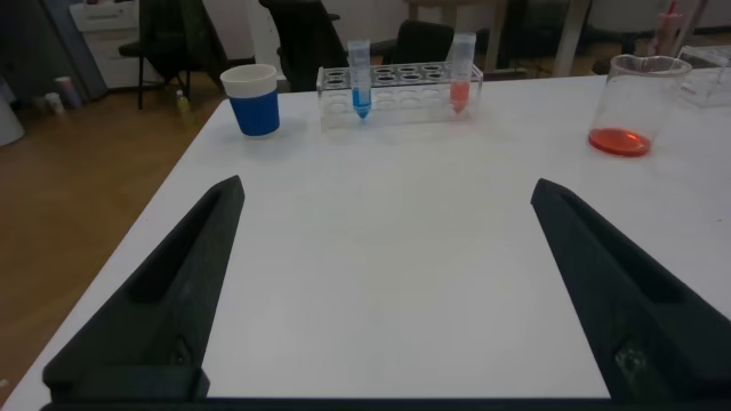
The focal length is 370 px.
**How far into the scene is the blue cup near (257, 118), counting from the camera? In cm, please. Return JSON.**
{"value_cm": 52.4}

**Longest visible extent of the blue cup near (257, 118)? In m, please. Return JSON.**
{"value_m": 0.102}

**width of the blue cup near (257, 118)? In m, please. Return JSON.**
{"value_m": 0.062}

